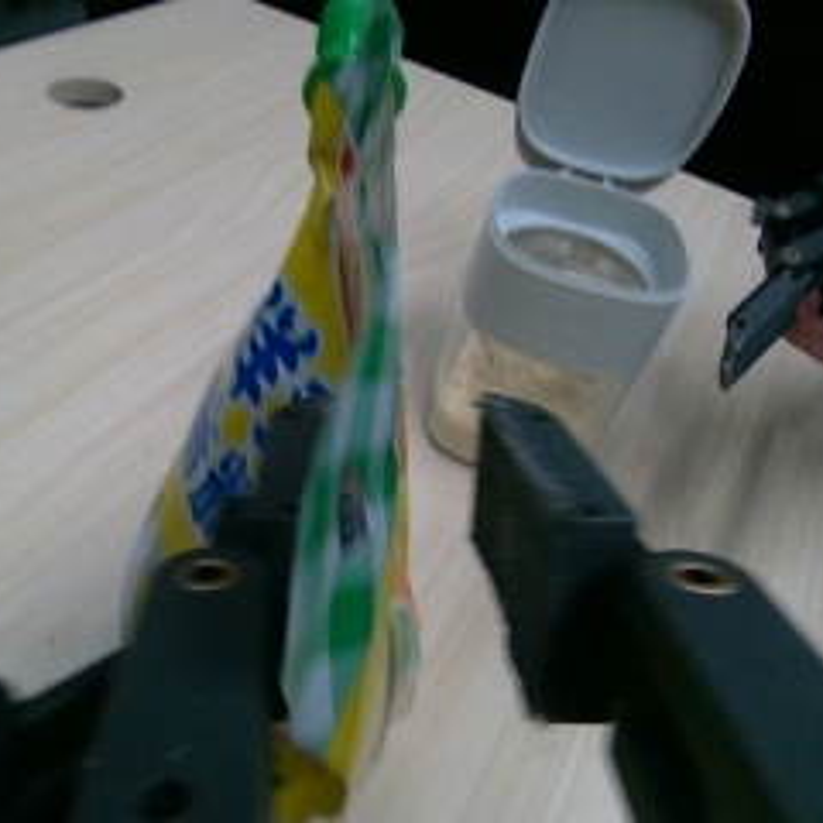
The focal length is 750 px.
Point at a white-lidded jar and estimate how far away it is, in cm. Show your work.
Pixel: (649, 60)
Edges: (493, 198), (684, 255)
Span in the image = √((684 - 493)² + (255 - 198)²) = 199 px
True span ≈ 7.4 cm
Distance = focal length · true span / span in the image = 750 · 7.4 / 199 = 27.9 cm
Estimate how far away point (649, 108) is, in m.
0.288
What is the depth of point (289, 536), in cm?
7.7
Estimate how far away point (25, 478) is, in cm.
28.1
